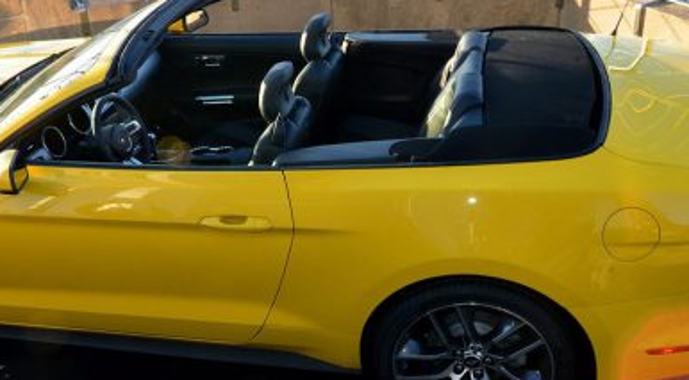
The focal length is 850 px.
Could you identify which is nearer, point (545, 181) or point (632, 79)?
point (545, 181)

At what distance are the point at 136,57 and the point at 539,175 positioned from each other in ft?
5.72

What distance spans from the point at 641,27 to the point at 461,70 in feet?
8.60

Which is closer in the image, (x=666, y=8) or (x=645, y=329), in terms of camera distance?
(x=645, y=329)

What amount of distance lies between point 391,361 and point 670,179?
119cm

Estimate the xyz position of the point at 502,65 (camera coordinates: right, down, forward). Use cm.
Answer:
(64, -51, 354)

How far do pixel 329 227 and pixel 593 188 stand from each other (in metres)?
0.91

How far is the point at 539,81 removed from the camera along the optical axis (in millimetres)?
3389

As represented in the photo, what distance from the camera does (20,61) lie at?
4.63 meters

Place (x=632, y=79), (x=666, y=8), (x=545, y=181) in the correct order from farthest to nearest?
(x=666, y=8), (x=632, y=79), (x=545, y=181)

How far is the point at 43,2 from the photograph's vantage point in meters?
6.17

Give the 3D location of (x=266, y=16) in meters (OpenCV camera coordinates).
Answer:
(-0.62, -1.37, 6.68)

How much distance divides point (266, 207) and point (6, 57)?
2.44 m

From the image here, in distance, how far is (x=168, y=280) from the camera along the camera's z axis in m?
3.35

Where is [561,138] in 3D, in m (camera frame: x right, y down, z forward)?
(0.75, -0.18, 3.03)

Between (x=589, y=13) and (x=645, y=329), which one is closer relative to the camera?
(x=645, y=329)

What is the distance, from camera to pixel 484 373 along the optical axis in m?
3.27

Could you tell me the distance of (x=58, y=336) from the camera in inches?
143

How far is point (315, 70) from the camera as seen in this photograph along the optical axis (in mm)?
3973

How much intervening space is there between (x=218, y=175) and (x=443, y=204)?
0.85m

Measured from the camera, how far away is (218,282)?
3.30 meters

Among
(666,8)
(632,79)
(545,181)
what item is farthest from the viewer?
(666,8)

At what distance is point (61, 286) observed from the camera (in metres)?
3.48
